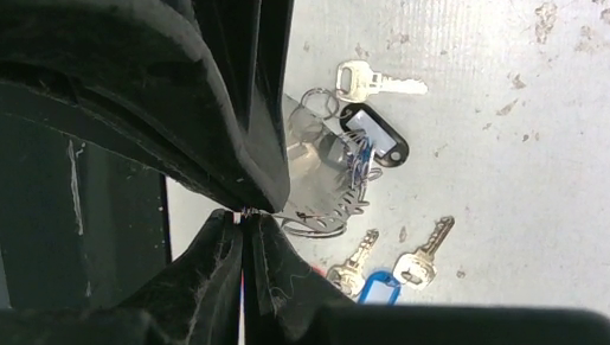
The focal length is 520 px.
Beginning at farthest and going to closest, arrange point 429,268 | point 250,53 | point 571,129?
point 429,268, point 571,129, point 250,53

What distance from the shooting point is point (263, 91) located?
0.129 m

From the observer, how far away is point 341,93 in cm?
31.4

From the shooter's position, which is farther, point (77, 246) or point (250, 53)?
point (77, 246)

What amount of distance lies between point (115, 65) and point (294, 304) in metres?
0.044

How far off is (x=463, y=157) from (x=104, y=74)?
27.7cm

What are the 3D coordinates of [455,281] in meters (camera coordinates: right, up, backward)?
(0.095, -0.070, -0.343)

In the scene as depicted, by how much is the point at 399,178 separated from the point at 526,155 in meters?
0.073

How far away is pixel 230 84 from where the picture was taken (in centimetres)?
10.8

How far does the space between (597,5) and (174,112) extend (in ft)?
0.923

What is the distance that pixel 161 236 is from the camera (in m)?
0.355

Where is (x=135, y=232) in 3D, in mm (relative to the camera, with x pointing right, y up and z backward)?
(-120, -43, -356)

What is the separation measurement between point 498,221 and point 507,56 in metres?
0.099

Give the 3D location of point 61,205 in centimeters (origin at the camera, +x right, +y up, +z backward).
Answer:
(-17.5, -2.4, -35.5)

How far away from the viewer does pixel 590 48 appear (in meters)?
0.294

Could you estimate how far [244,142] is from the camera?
0.106 m

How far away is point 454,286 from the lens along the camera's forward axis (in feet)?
1.129

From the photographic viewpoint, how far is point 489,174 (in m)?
0.320

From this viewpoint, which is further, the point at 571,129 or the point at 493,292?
the point at 493,292

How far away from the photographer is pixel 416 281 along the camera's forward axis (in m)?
0.345

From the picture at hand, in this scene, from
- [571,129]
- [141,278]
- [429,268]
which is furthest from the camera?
[141,278]

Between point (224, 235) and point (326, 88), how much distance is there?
0.210m

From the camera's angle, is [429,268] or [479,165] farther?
[429,268]
